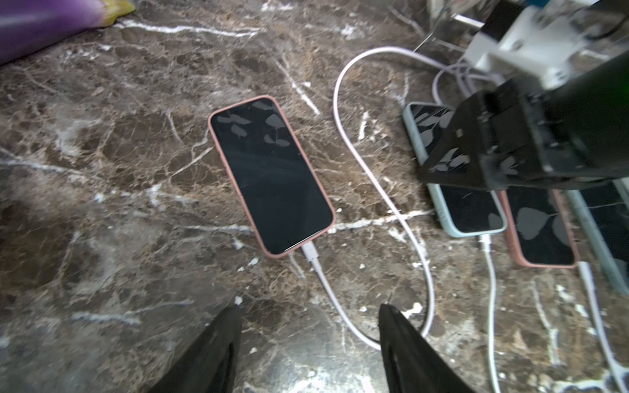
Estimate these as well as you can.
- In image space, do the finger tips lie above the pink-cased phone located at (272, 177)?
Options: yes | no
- no
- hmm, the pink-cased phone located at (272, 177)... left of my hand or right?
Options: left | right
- left
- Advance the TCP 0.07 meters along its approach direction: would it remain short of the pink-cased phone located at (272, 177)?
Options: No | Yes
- Yes
